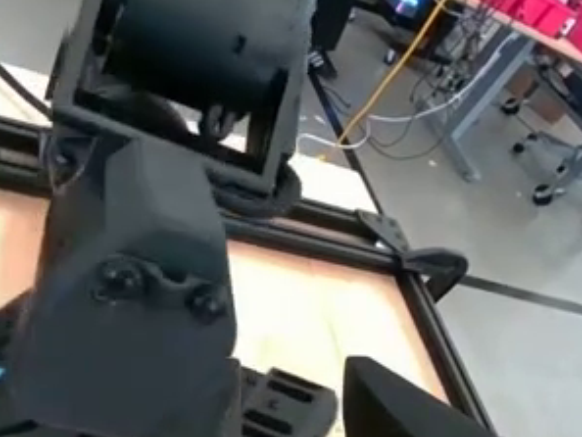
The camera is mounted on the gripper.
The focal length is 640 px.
<question>depth of the point at (265,104)
Measure in metres. Round it. Answer in a sentence.</question>
<answer>The z-distance from the camera to the point at (265,104) is 0.2 meters.</answer>
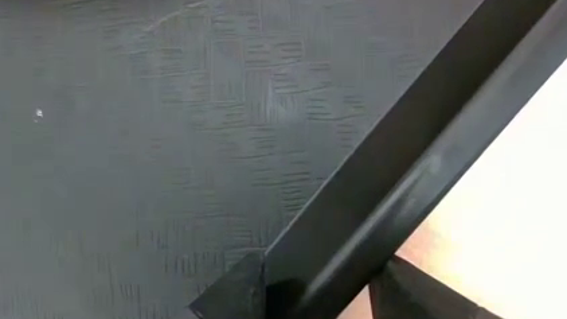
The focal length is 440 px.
<question>depth of the point at (430,271)
Measure in metres. Round it. Answer in a sentence.</question>
<answer>The z-distance from the camera to the point at (430,271) is 0.1 meters.</answer>
